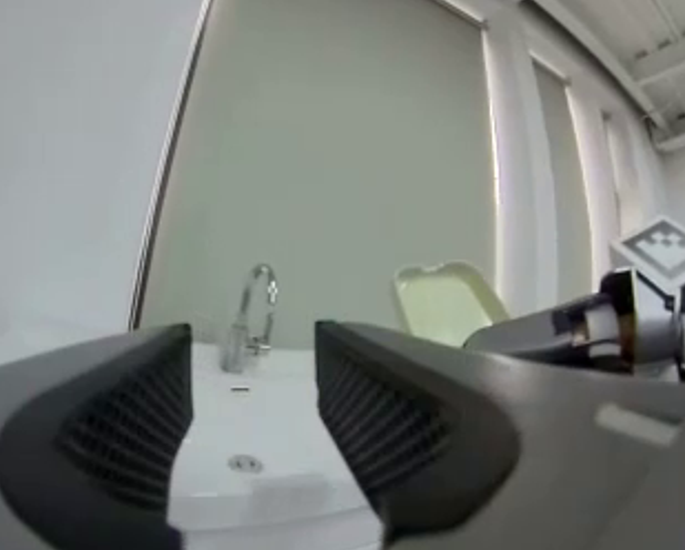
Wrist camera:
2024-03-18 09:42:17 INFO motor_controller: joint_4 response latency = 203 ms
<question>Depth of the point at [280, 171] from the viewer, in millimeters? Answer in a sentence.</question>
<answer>The camera's distance to the point at [280, 171] comes out to 1016 mm.</answer>
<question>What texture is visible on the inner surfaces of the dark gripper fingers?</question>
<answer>Ridged, with parallel grooves</answer>
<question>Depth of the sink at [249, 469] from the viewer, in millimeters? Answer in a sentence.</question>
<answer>The z-distance from the camera to the sink at [249, 469] is 399 mm.</answer>
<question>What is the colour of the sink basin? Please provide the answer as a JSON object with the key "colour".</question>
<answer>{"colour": "white"}</answer>
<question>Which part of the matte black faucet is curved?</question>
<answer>The spout; the faucet is shiny chrome.</answer>
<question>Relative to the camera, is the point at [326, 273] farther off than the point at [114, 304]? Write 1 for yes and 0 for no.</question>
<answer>1</answer>
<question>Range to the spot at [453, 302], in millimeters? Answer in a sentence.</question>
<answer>Seen from the camera, the spot at [453, 302] lies at a depth of 310 mm.</answer>
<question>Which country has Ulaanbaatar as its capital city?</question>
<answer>Ulaanbaatar is the capital city of Mongolia.</answer>
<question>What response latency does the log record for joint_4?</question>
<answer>The log records a response latency of 203 ms for joint_4.</answer>
